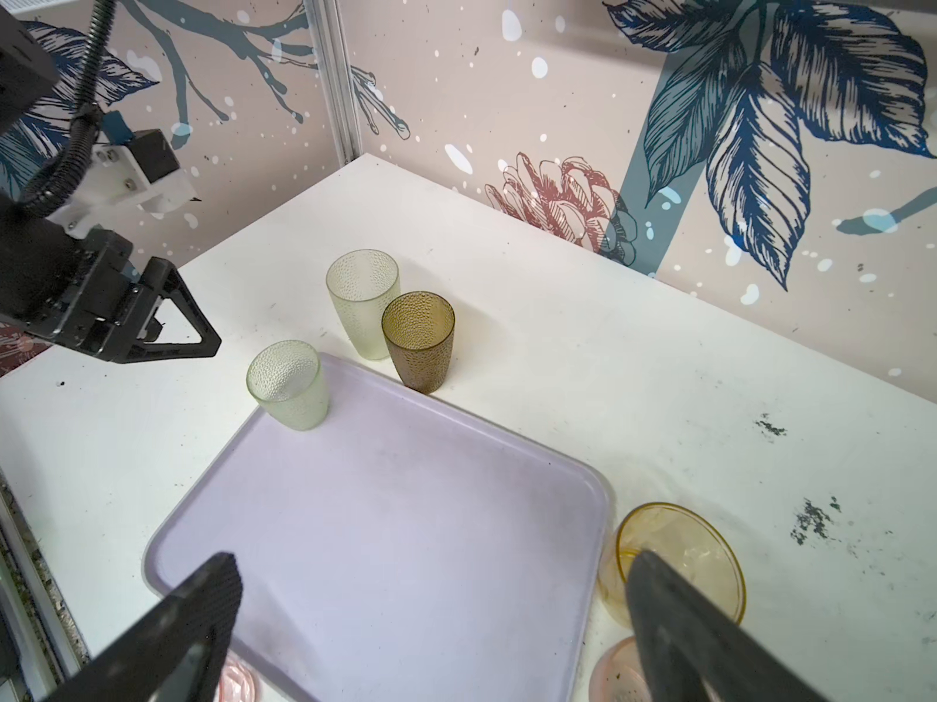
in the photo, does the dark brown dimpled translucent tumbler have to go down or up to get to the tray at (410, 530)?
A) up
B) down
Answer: B
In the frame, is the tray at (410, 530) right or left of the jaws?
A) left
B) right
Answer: A
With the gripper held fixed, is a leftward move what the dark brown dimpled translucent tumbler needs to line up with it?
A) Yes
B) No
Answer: B
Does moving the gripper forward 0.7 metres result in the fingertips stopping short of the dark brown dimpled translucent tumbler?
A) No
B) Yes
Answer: A
